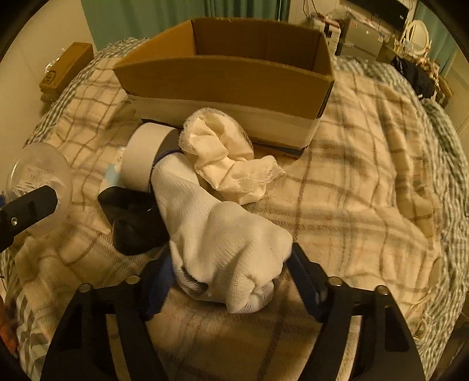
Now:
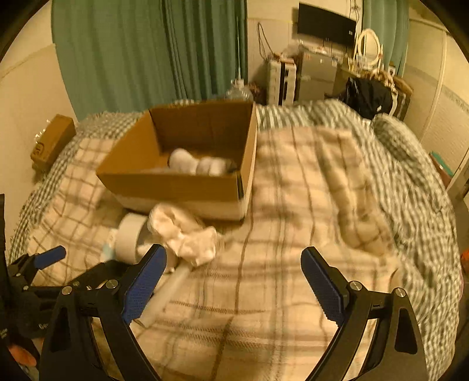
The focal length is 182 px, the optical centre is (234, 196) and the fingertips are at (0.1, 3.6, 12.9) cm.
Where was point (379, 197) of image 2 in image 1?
[432, 175]
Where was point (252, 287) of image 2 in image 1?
[314, 244]
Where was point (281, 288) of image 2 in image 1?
[350, 250]
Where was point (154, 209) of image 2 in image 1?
[193, 117]
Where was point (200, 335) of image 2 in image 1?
[243, 316]
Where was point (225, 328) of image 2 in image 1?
[281, 305]
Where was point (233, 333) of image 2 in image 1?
[294, 313]
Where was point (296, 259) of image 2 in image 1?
[365, 215]
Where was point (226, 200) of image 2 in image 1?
[299, 115]
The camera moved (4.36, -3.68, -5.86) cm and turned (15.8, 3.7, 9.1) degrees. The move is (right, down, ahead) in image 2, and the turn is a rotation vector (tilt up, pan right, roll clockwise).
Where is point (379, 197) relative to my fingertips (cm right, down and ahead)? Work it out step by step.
Match in image 1: (432, 175)
Lens distortion: too large to triangulate
Depth ≈ 22.3 cm
Right of the camera ≈ 23.4 cm
Down from the camera ≈ 0.0 cm
Offset = (right, down, depth) - fingertips = (23.4, 0.0, 22.3) - (0.1, 3.6, 12.9) = (23.3, -3.6, 9.4) cm
If I closed now, would that point be between the fingertips? no
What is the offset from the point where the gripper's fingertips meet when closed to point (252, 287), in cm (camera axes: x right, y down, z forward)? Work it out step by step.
Match in image 1: (314, 244)
Lens distortion: too large to triangulate
Depth ≈ 17.6 cm
Right of the camera ≈ 1.9 cm
Down from the camera ≈ 9.7 cm
Offset = (right, down, depth) - fingertips = (1.9, 9.7, 17.6) - (0.1, 3.6, 12.9) = (1.8, 6.1, 4.7) cm
If I closed now, would that point be between the fingertips? no
